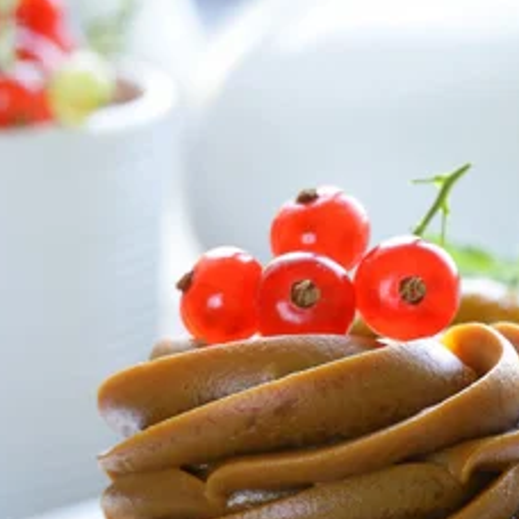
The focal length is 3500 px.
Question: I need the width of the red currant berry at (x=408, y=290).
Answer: 10 mm.

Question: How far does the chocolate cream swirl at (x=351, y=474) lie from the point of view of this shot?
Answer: 329 mm.

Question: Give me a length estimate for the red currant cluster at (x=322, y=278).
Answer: 27 mm.

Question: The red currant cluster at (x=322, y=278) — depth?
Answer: 337 mm.

